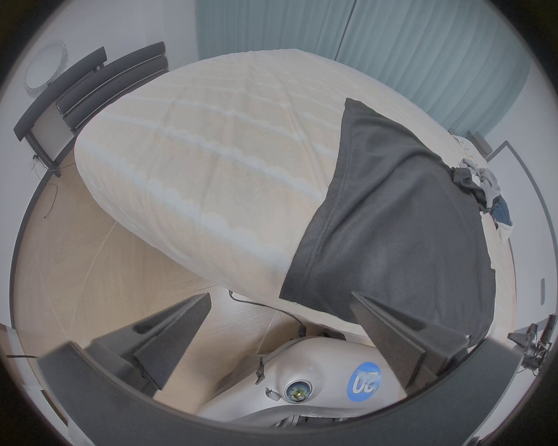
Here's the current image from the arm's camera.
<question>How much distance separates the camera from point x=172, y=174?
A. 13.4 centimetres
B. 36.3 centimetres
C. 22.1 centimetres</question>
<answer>A</answer>
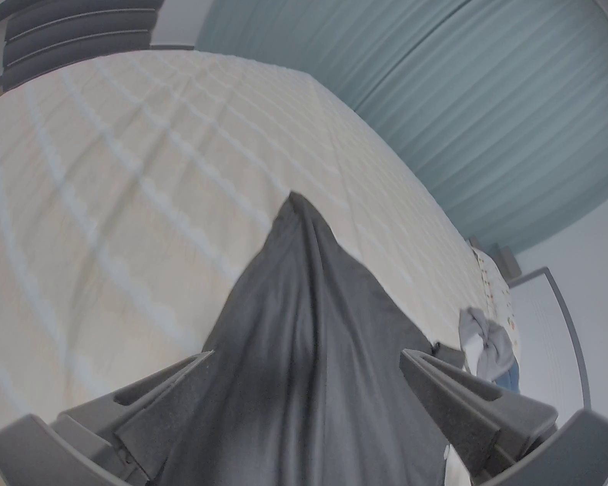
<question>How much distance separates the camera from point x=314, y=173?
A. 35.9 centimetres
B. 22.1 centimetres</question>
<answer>A</answer>
